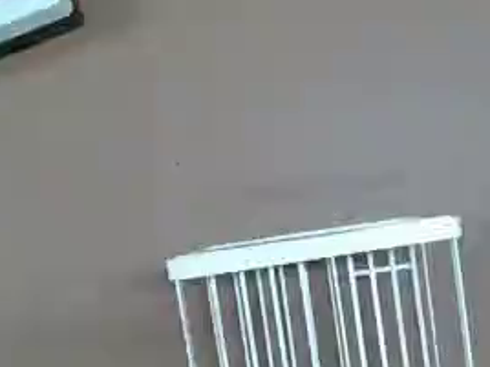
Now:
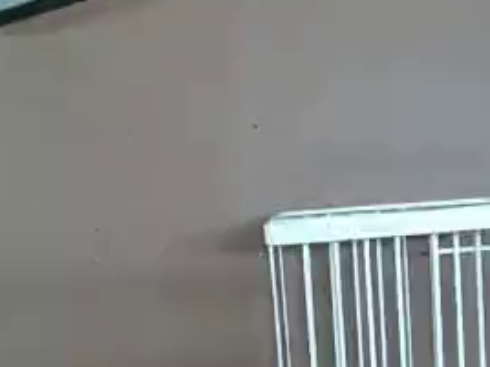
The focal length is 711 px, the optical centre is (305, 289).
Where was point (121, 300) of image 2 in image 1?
[47, 340]
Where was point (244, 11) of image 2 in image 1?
[151, 62]
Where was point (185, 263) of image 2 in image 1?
[107, 302]
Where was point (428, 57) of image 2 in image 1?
[327, 97]
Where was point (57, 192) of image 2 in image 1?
out of view
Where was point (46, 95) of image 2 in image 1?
out of view
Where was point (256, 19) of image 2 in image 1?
[163, 69]
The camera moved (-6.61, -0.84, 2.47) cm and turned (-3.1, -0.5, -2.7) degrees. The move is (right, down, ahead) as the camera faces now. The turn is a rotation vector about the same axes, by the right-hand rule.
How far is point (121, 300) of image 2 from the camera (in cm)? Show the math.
Same point in image 1: (47, 340)
Lens distortion: small
With the camera's turn undone = (47, 340) rotated by (3.1, 0.5, 2.7) degrees = (53, 289)
Disparity in x = 53 − 121 = -68 px
Pixels from centre = 53 − 305 = -252 px
Depth = (focal length × move right − pixels from centre × move ahead) / disparity = (711 × (-6.61) − (-252) × 2.47) / (-68) = (-4699.71 − (-622.44)) / (-68) = -4077.27 / (-68) = 60.0 cm
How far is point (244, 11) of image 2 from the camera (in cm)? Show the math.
Same point in image 1: (151, 62)
Lens distortion: small
With the camera's turn undone = (151, 62) rotated by (3.1, 0.5, 2.7) degrees = (167, 12)
Disparity in x = 167 − 244 = -77 px
Pixels from centre = 167 − 305 = -138 px
Depth = (focal length × move right − pixels from centre × move ahead) / disparity = (711 × (-6.61) − (-138) × 2.47) / (-77) = (-4699.71 − (-340.86)) / (-77) = -4358.85 / (-77) = 56.6 cm
